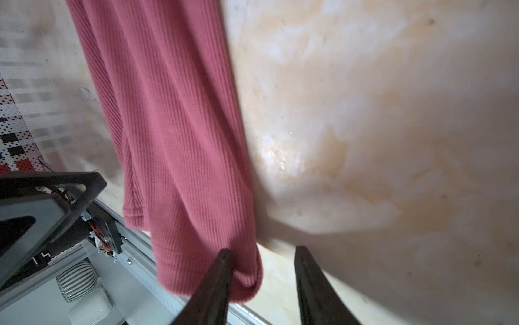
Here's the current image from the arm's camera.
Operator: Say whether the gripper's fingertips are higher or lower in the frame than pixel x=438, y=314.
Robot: higher
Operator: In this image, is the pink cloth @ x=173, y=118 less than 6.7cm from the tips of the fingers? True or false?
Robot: false
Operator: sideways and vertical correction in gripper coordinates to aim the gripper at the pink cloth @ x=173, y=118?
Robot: 4.6cm to the left, then 6.2cm up
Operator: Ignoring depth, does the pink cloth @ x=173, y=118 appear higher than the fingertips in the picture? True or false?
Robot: true
